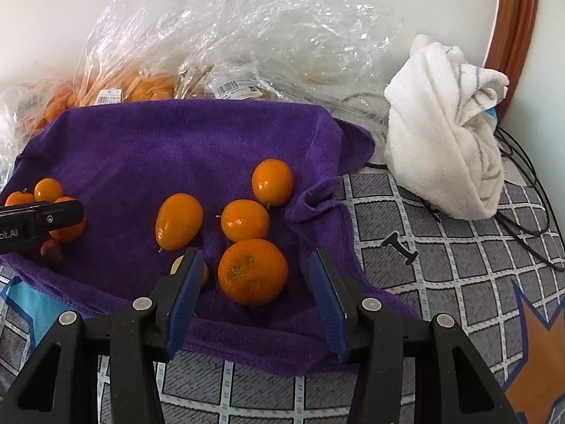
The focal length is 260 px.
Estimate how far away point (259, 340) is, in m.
0.111
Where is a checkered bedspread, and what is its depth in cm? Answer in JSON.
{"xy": [217, 404], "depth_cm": 11.2}
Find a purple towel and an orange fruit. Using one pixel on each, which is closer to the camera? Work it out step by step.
Purple towel: pixel (119, 158), depth ≈ 24.9 cm
Orange fruit: pixel (252, 267), depth ≈ 14.0 cm
Comparison: 14.0 < 24.9
Closer: orange fruit
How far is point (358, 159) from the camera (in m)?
0.232
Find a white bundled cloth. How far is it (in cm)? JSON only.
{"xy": [442, 152], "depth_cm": 16.3}
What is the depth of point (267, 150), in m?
0.243
